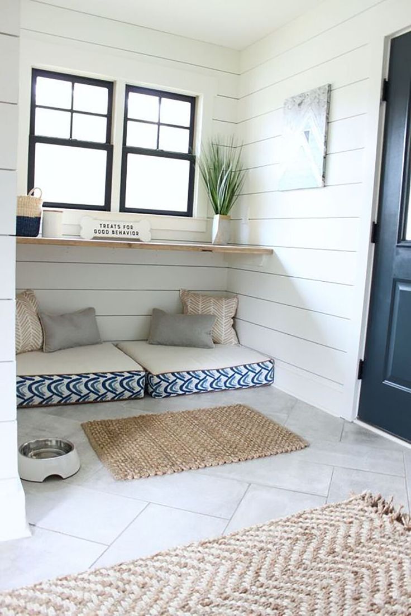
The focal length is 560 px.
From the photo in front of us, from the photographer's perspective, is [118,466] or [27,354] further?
[27,354]

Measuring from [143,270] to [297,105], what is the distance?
1627 millimetres

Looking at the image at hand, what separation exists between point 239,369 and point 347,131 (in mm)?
1652

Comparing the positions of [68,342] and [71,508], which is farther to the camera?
[68,342]

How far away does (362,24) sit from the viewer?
3168 mm

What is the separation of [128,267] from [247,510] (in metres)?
2.45

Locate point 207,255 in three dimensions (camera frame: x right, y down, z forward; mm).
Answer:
(16, -422, 4531)

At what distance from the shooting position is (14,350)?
1.90m

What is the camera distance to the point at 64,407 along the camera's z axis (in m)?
3.29

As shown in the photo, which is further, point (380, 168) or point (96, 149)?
point (96, 149)

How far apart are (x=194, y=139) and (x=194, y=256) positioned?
0.91 metres

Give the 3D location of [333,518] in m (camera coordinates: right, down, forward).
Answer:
(0.49, 0.80, 2.13)

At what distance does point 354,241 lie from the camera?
3229 millimetres

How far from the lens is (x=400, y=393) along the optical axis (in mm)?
3008

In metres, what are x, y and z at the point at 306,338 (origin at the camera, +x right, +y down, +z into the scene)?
(0.66, 0.20, 3.66)

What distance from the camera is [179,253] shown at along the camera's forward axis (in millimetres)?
4387

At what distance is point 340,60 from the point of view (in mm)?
3332

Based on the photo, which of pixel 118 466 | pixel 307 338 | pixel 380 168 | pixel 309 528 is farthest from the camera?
pixel 307 338

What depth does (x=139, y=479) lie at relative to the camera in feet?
7.81

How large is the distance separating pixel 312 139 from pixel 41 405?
2.32 metres

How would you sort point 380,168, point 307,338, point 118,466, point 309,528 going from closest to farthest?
point 309,528, point 118,466, point 380,168, point 307,338

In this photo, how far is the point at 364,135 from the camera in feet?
10.3

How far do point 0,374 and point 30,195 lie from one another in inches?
79.9
